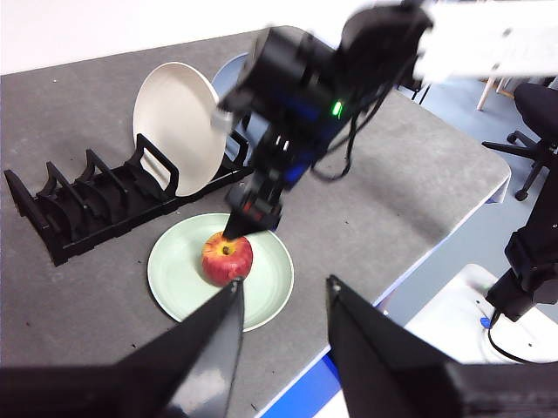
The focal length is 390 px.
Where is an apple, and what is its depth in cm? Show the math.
Pixel: (227, 259)
Edges: (201, 259), (252, 259)
Size in the image = 252 − 201 = 51 px
Real size ≈ 6.7 cm
Distance from the camera = focal length × real size ÷ size in the image = 390 × 6.7 ÷ 51 = 51.2 cm
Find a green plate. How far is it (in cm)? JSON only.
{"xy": [180, 289], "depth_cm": 53.7}
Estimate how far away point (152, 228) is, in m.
0.600
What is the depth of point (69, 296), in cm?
50.2
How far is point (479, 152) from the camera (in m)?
0.946
